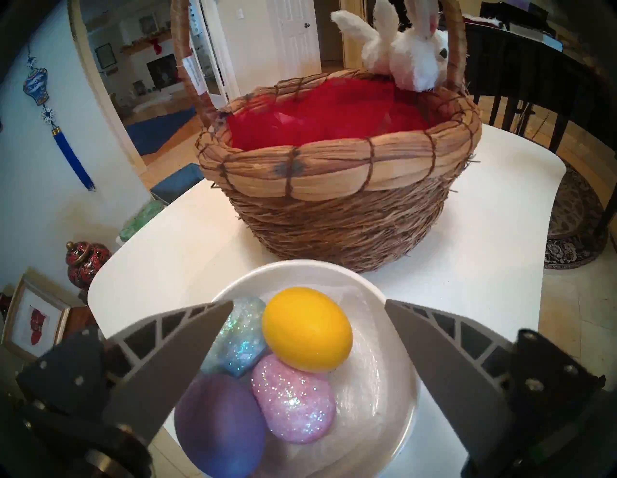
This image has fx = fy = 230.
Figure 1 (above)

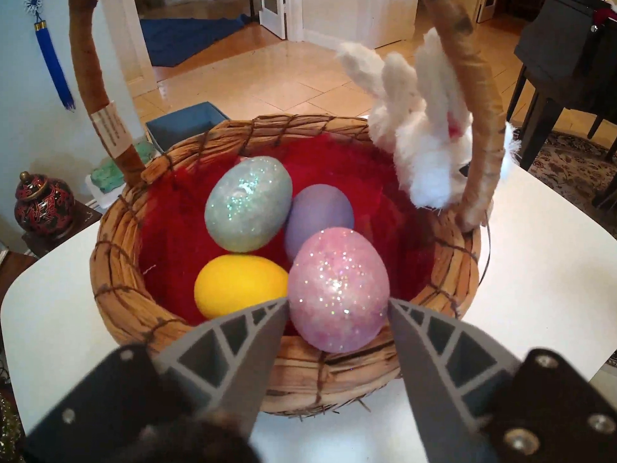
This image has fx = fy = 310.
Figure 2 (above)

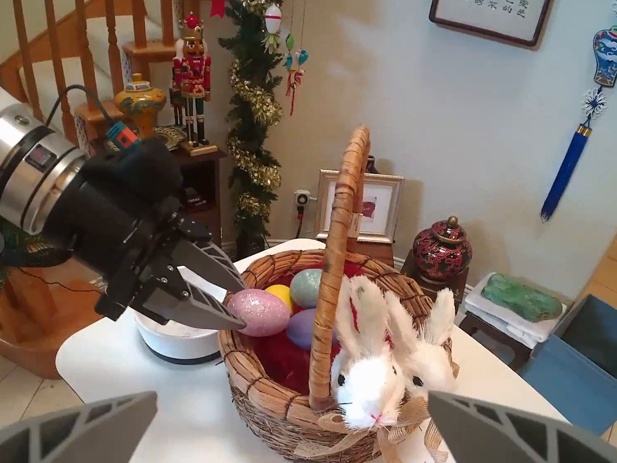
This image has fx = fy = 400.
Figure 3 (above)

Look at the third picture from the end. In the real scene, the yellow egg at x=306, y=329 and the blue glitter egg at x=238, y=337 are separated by 4.6 cm, point to point.
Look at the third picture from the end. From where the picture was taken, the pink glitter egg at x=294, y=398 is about 10.8 cm away.
